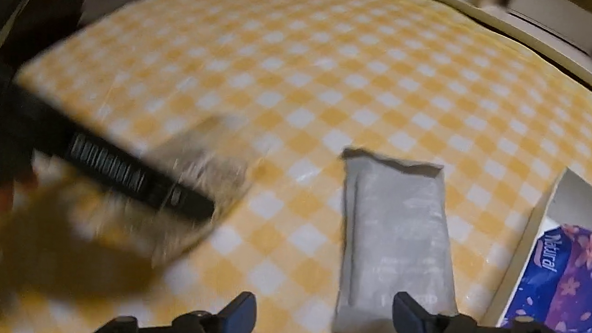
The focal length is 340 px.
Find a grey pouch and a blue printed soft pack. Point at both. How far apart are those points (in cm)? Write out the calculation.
Grey pouch: pixel (397, 246), depth ≈ 20.9 cm
Blue printed soft pack: pixel (579, 285), depth ≈ 15.9 cm
Difference across the image ≈ 10.7 cm
Depth difference = 20.9 - 15.9 = 5.0 cm
Distance = √(difference across the image² + depth difference²) = √(10.7² + 5.0²) = 11.8 cm
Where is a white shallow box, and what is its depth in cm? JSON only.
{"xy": [571, 202], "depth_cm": 22.4}
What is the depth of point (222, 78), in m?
0.307
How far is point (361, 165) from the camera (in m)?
0.254
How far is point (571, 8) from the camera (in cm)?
39.1
